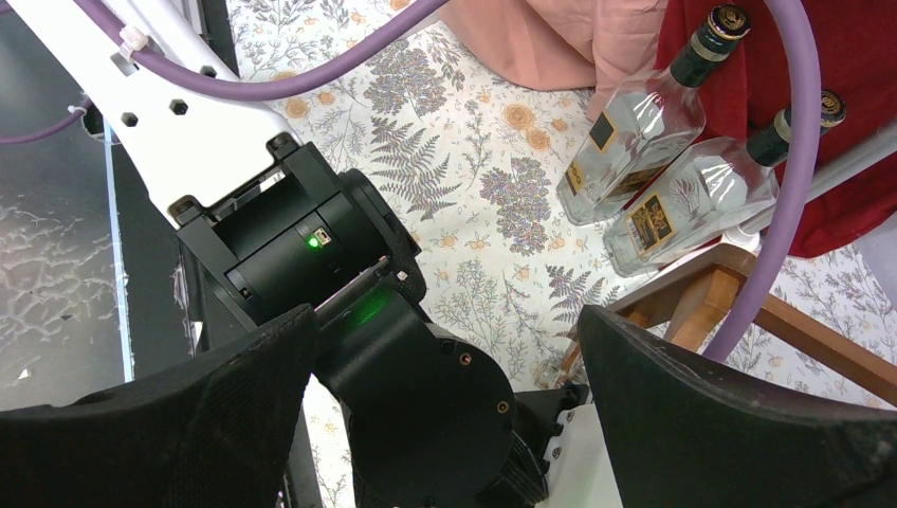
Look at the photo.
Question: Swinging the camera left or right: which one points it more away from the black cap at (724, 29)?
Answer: left

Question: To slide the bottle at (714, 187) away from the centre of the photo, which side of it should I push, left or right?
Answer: left

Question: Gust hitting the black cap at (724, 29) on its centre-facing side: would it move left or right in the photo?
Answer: right

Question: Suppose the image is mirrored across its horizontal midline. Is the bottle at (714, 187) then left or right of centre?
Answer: right

